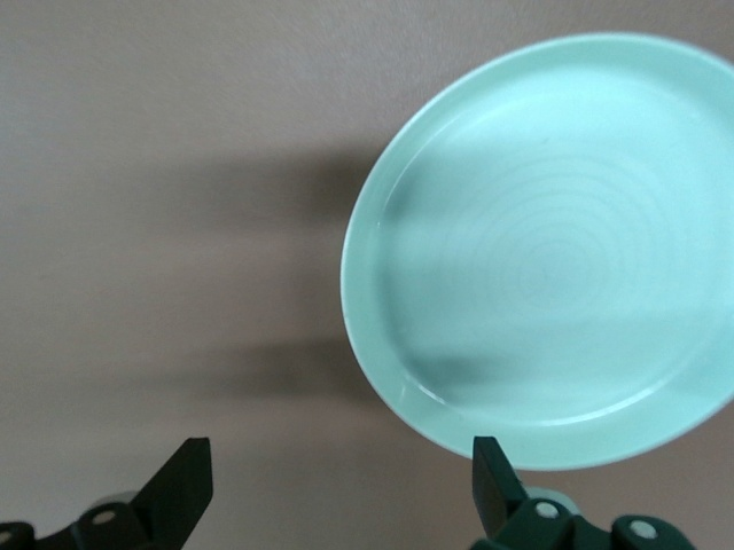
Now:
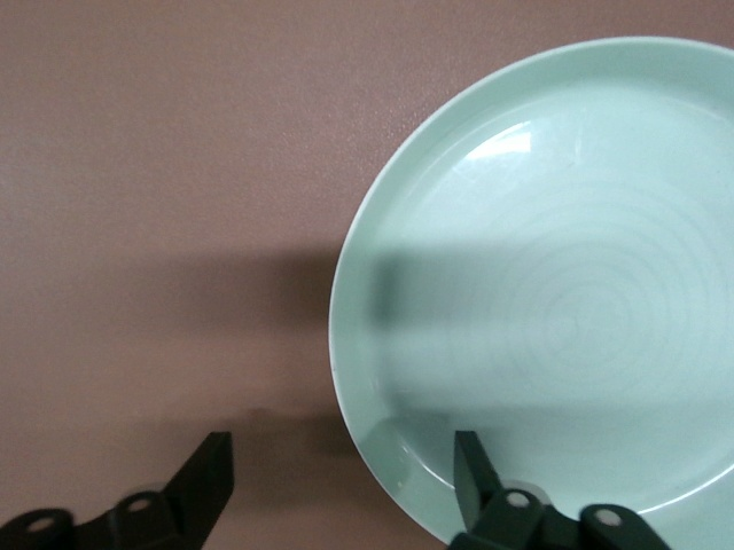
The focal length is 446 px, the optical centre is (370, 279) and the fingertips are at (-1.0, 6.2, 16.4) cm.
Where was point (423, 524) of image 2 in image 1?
[418, 430]
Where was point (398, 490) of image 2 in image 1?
[396, 404]
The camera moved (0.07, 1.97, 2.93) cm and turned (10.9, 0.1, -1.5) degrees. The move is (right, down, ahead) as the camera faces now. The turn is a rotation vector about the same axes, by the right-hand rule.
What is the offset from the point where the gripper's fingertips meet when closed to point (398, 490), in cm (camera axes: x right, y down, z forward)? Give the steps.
Same point in image 1: (396, 404)
Lens distortion: small, but the point shifts too little to triangulate reliably
Estimated depth ≈ 16.4 cm
Right of the camera = (x - centre x) × depth / focal length = (398 - 370) × 16.4 / 446 = 1.0 cm
Down from the camera = (y - centre y) × depth / focal length = (490 - 279) × 16.4 / 446 = 7.8 cm
From the fingertips = (right, down, depth) - fingertips = (1.0, 7.8, 16.4) - (-1.0, 6.2, 16.4) = (2.0, 1.6, 0.0) cm
Between the fingers? maybe
